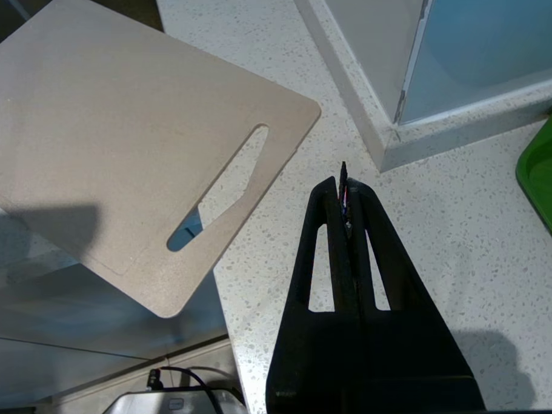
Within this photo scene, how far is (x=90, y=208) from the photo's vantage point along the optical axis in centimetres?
36.8

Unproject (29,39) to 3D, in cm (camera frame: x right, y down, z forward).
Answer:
(-28.3, -19.3, 46.6)

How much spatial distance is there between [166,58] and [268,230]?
0.758 feet

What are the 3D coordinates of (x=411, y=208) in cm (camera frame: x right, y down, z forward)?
(11.9, 0.1, 33.6)

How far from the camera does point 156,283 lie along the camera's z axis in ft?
1.098

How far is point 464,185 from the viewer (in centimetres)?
33.8

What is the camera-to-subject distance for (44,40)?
18.23 inches

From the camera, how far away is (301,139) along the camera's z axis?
14.80 inches

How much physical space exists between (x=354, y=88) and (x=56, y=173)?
29.1 centimetres

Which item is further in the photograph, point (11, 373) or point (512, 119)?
point (11, 373)

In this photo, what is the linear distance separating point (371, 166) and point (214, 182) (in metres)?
0.145

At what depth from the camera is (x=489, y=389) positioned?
0.272m

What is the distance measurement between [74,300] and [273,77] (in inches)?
14.33

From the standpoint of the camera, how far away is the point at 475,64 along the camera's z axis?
259 millimetres

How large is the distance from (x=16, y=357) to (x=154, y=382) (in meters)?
0.384

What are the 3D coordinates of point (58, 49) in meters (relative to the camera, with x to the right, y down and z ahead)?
(-0.244, -0.177, 0.455)

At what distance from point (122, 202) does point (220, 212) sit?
92 mm

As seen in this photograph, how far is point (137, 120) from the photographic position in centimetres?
40.1

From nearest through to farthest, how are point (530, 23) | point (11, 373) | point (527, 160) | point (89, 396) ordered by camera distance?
point (530, 23) → point (527, 160) → point (11, 373) → point (89, 396)

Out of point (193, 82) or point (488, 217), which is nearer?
point (488, 217)

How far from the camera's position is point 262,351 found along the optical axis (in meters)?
0.307

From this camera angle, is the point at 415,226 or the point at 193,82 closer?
the point at 415,226

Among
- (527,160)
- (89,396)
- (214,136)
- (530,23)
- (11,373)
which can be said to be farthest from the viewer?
(89,396)
